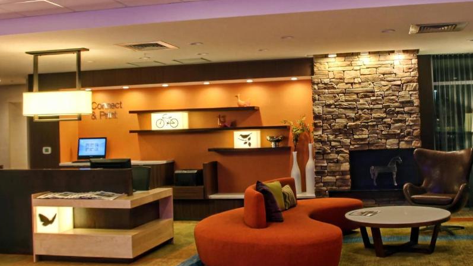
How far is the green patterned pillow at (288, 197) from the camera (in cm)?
656.2
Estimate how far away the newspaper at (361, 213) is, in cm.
579.7
